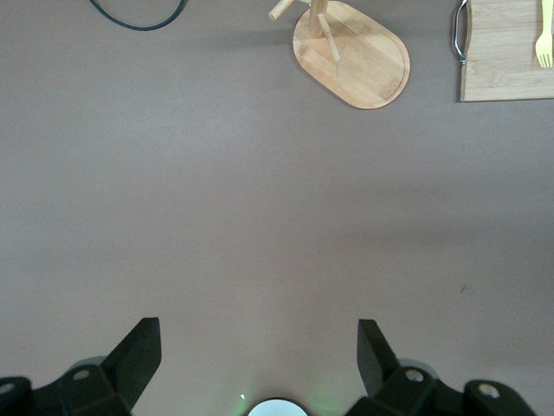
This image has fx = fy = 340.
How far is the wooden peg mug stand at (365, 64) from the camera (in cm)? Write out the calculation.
Real size ~ 21.7 cm
Endpoints: (299, 20), (402, 89)
Size in the image = sqrt((402 - 299)**2 + (89 - 20)**2) = 124 px
Depth = focal length * real size / size in the image = 340 * 21.7 / 124 = 59.5 cm
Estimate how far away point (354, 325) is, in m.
0.689
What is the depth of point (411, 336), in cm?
68.6
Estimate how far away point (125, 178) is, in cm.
65.8
